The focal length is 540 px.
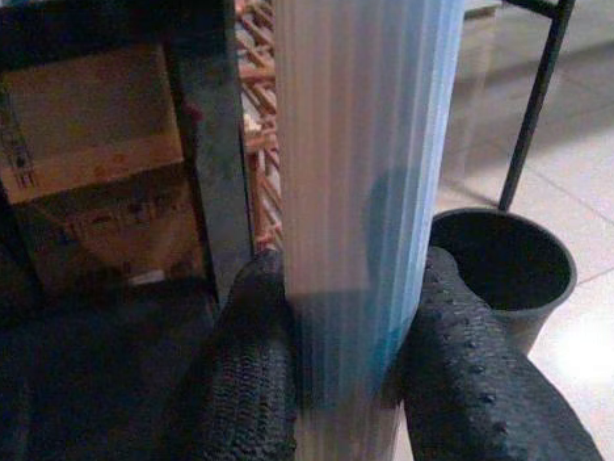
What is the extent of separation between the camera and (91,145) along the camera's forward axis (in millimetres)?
721

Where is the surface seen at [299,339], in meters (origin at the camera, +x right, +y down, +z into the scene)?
(-0.001, 0.017, 0.083)

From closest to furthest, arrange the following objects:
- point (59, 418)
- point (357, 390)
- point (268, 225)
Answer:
point (357, 390) < point (59, 418) < point (268, 225)

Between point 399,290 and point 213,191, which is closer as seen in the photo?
point 399,290

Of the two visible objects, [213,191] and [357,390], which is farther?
[213,191]

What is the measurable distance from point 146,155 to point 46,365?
33.2cm

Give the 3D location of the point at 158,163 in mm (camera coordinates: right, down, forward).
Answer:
(-222, -100, 790)

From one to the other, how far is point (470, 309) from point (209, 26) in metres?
0.57

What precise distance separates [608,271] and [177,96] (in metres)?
1.05

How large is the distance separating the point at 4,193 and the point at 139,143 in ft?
0.62

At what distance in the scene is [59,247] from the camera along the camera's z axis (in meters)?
0.85

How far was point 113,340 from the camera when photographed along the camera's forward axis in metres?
0.78

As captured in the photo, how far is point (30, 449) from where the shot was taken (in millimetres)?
652

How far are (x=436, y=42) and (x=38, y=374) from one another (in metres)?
0.81

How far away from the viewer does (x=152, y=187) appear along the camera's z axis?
862mm

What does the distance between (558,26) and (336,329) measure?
122.1 cm

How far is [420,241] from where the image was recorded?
0.07m

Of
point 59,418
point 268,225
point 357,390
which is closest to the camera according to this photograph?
point 357,390

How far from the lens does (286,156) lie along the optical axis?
0.227 feet

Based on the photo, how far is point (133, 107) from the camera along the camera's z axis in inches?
28.18

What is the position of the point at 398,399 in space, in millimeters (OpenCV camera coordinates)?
(16, 29, 92)

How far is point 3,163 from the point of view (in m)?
0.68

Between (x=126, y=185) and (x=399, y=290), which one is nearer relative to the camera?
(x=399, y=290)
